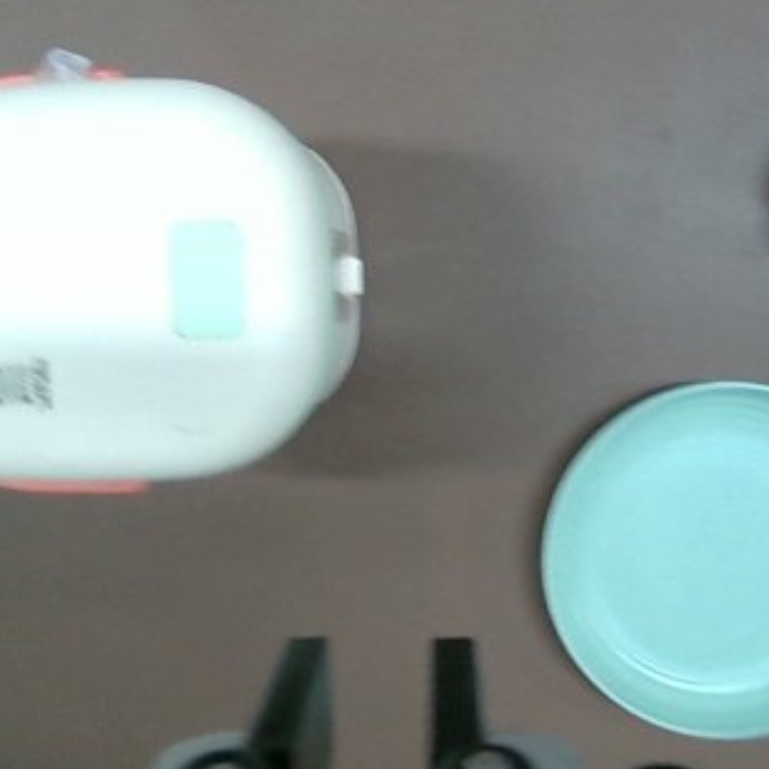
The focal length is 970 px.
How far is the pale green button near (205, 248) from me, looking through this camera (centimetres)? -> 37.0 centimetres.
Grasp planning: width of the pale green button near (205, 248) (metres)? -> 0.027 metres.
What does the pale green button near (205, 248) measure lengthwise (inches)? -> 1.8 inches.
